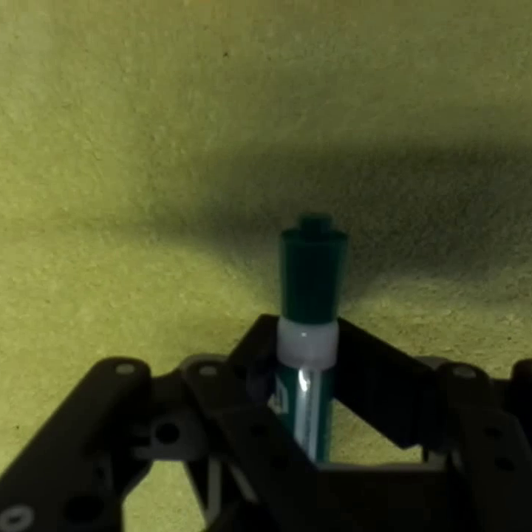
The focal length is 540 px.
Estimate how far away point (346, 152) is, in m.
0.176
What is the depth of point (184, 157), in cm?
18.4
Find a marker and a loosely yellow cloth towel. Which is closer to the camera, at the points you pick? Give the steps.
Marker: pixel (312, 242), depth ≈ 13.9 cm
Loosely yellow cloth towel: pixel (108, 137), depth ≈ 18.5 cm
Comparison: 13.9 < 18.5
Answer: marker
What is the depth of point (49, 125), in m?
0.187
